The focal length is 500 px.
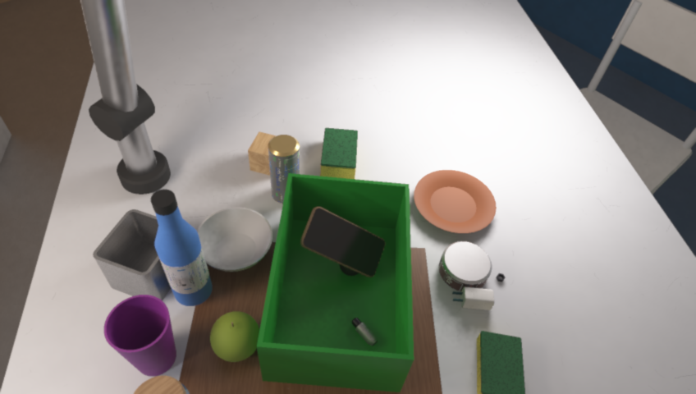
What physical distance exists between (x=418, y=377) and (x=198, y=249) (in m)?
0.372

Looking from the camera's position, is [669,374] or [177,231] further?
[669,374]

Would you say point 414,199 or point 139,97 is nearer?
point 139,97

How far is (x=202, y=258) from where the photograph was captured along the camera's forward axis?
738 mm

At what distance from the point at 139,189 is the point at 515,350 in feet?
2.284

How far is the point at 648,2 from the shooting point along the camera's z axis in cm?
161.4

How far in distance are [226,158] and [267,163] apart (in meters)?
0.102

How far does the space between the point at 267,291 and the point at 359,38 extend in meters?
0.839

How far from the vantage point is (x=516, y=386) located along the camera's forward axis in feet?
2.362

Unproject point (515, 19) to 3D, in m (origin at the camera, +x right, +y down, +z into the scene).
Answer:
(0.478, -0.506, 1.431)

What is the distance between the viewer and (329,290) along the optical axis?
826 mm

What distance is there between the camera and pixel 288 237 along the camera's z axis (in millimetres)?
858

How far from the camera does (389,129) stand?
1095mm

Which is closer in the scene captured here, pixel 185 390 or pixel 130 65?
pixel 185 390

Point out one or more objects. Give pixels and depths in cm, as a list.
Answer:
- bowl [235, 238]: 87.9 cm
- plug [364, 332]: 76.6 cm
- bottle [180, 252]: 68.8 cm
- phone [342, 242]: 80.4 cm

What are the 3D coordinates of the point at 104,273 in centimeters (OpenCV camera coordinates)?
(-37.3, 11.7, 77.0)

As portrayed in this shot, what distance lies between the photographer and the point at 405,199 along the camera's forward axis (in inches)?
32.22

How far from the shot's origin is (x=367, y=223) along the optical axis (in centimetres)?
91.1
